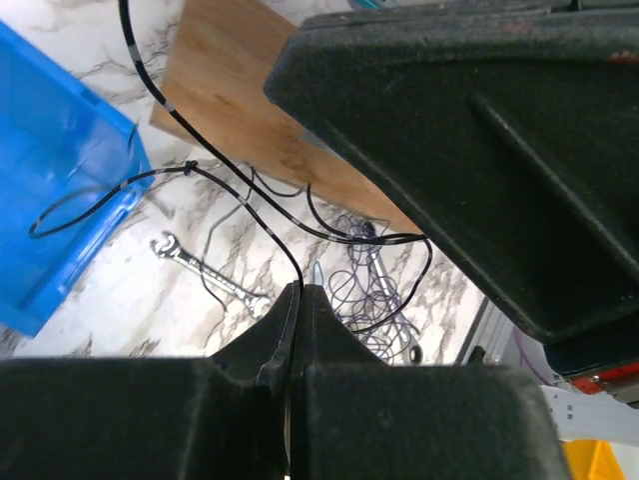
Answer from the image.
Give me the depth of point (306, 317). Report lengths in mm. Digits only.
105
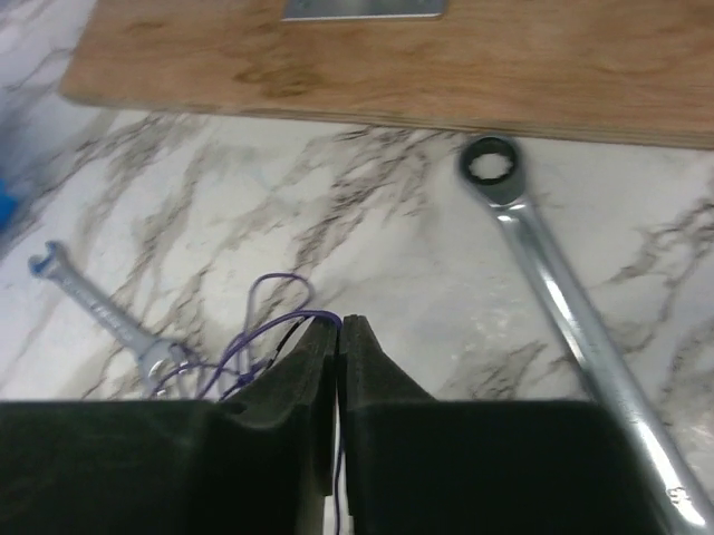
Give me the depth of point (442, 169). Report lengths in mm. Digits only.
225
